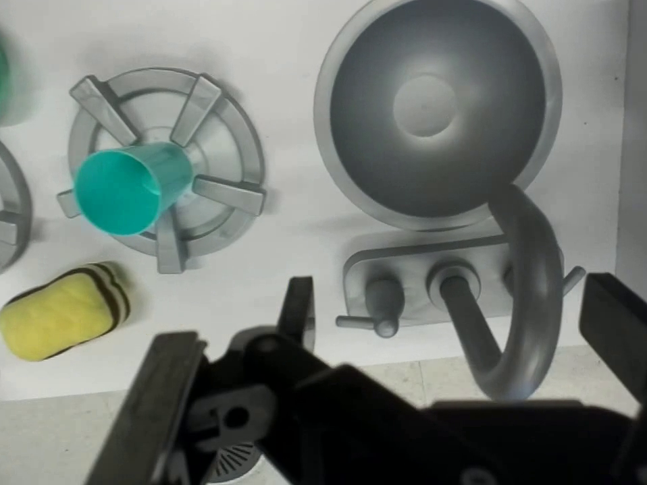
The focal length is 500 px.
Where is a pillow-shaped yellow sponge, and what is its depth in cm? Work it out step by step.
Position in the image: (59, 312)
Opposite edges: (51, 280), (79, 344)
Span in pixels = sqrt((79 - 51)^2 + (344 - 280)^2) = 70 px
True span ≈ 4.9 cm
Depth = focal length * true span / span in pixels = 500 * 4.9 / 70 = 35.0 cm
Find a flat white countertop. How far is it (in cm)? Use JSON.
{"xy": [294, 135], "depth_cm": 34.4}
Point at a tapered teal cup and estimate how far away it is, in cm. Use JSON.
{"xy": [166, 170], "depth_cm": 30.1}
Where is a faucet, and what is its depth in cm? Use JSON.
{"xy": [537, 303], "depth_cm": 18.3}
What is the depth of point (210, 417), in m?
0.10
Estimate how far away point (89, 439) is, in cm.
101.7
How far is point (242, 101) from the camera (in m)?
0.34
